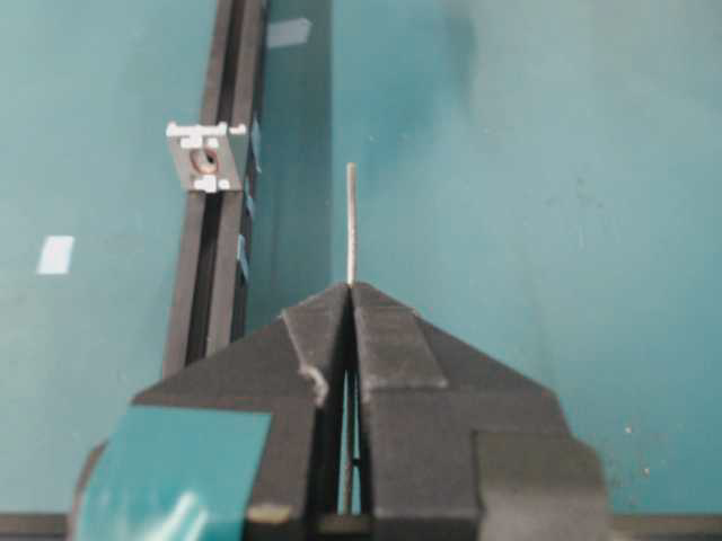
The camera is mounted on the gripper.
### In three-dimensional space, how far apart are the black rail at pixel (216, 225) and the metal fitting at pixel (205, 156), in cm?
around 2.4 cm

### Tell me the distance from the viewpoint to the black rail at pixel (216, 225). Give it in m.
around 0.247 m

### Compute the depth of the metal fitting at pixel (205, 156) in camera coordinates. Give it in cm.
around 23.9 cm

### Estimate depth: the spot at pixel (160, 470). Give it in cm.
around 6.7 cm

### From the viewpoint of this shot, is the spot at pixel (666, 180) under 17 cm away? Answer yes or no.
no

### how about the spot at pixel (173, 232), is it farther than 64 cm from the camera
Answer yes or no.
no

